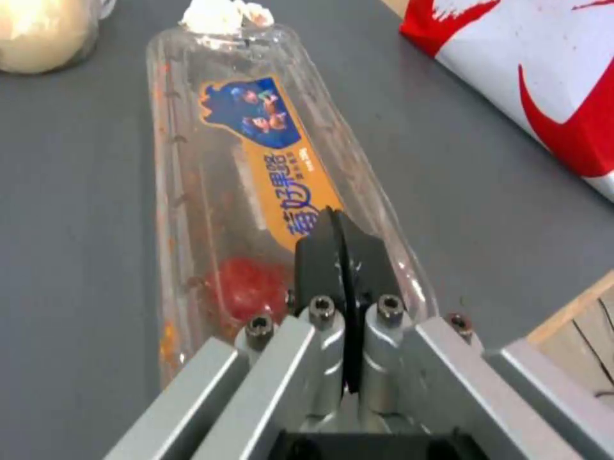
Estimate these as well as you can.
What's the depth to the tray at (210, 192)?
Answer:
The tray at (210, 192) sits about 18.1 cm away.
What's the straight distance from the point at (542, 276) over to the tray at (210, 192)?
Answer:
Straight line: 21.0 cm.
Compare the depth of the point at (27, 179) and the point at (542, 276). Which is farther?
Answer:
The point at (542, 276) is deeper.
